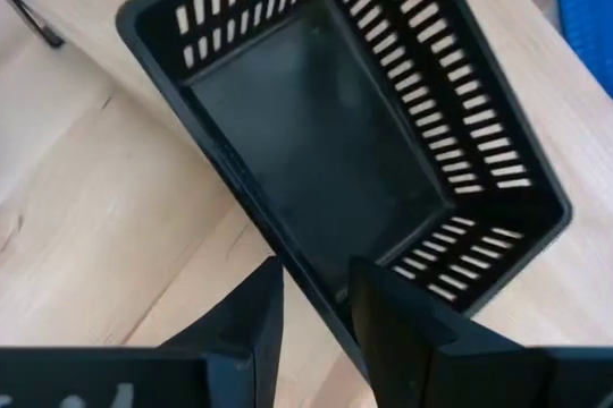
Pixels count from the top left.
Operator: Current distance from fingertips to the blue basket at x=607, y=32? In centimetres, please. A rough figure will do.
Robot: Approximately 34 centimetres
Operator: Check whether the end effector's approach axis comes within 2 centimetres of the black basket at x=342, y=102. Reply YES or NO.
Robot: NO
Operator: Tell me how far into the scene the black basket at x=342, y=102 sits, measured from the camera. In centimetres, please. A rough figure will do.
Robot: Approximately 19 centimetres
